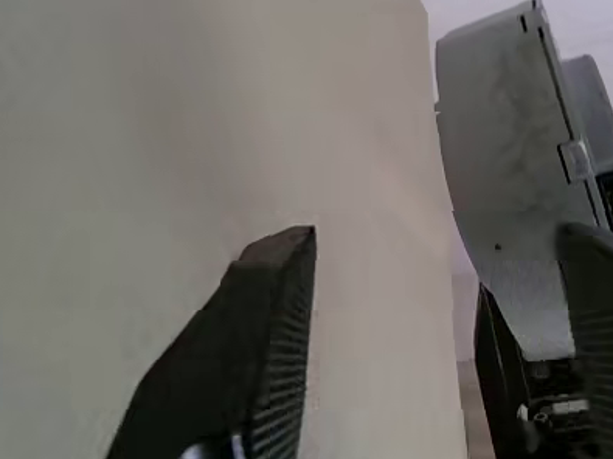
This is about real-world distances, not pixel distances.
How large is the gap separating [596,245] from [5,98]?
0.14m

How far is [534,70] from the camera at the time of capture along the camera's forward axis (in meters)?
0.11

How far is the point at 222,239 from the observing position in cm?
24.0

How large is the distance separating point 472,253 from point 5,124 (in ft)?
0.37

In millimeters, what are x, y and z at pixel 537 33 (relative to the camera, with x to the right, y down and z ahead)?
(45, -38, 113)

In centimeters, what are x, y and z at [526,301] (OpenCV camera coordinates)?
(4.3, 1.4, 11.8)

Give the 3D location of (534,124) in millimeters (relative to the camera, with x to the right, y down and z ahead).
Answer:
(43, -20, 110)

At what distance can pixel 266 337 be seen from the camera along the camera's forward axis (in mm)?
69

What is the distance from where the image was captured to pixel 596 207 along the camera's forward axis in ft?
0.35

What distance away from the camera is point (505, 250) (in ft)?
0.38

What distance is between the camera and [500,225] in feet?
0.37

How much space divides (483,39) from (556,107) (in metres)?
0.02

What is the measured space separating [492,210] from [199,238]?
0.439 feet

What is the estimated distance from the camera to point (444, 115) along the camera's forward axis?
0.12 metres

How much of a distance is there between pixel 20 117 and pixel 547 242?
0.418 feet

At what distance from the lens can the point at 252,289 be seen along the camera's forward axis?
0.08m

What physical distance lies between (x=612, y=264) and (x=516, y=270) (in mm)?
39

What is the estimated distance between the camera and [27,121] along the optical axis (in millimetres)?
158
